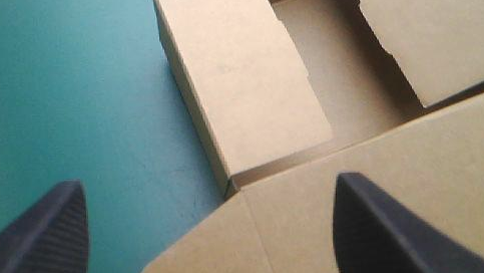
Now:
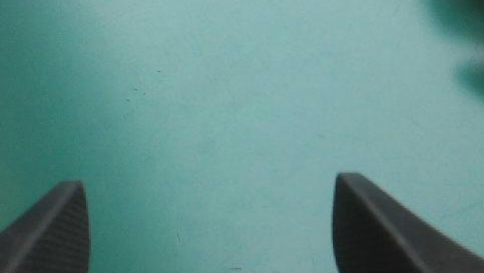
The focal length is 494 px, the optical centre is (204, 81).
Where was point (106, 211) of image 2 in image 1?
out of view
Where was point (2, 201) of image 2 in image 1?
out of view
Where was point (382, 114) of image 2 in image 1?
out of view
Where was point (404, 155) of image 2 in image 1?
out of view
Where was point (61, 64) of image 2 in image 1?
out of view
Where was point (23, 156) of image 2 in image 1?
out of view
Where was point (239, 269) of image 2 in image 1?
out of view
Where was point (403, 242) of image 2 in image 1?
on the gripper
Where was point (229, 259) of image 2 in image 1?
out of view
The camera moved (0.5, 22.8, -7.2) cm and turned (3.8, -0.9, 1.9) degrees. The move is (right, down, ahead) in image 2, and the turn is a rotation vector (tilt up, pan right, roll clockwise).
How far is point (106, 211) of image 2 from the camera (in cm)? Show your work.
In image 1: out of view, so can't triangulate
Estimated depth ≈ 41.8 cm
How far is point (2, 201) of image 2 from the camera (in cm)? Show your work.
In image 1: out of view, so can't triangulate
Estimated depth ≈ 43.0 cm
